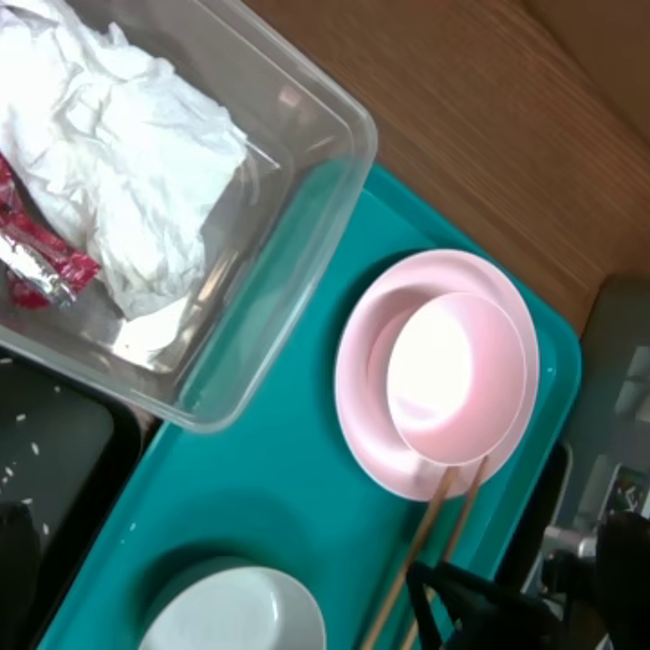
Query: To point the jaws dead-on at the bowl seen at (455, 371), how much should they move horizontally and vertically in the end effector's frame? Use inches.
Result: Shift 4.2 inches to the right and 6.3 inches down.
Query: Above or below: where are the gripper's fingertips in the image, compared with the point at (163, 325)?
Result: In the image, the gripper's fingertips are below the point at (163, 325).
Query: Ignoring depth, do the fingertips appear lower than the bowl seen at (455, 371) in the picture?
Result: Yes.
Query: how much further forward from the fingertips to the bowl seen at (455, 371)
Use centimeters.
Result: It's 32.7 centimeters.
